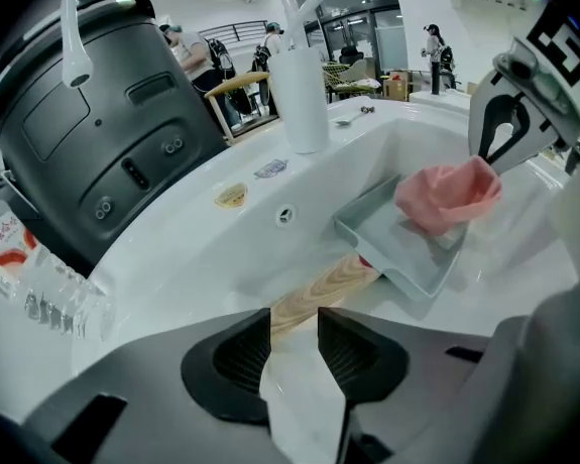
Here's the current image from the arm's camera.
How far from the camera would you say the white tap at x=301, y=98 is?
129 mm
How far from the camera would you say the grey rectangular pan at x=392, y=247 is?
200 mm
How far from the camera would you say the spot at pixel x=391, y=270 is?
146 mm
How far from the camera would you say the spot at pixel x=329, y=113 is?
235 mm
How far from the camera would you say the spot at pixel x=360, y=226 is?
236 mm
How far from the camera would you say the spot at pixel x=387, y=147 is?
232 mm
